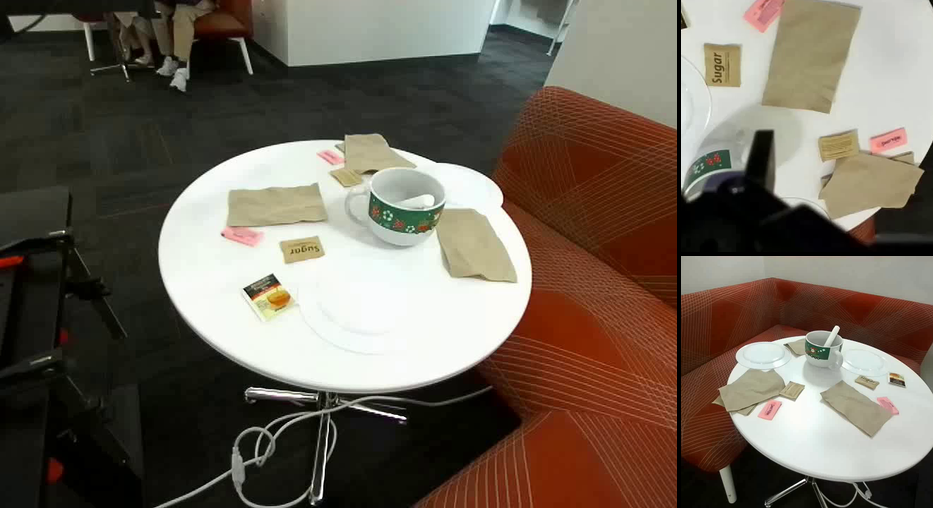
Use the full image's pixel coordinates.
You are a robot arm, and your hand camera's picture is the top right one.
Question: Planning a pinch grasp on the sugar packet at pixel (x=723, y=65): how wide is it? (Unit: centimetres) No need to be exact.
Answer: Approximately 5 centimetres

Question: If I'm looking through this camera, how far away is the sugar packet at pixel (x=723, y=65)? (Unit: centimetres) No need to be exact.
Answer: Approximately 56 centimetres

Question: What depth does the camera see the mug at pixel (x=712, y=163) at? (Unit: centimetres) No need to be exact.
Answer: Approximately 56 centimetres

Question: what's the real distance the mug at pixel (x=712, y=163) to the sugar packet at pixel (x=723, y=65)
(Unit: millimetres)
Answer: Approximately 133 millimetres

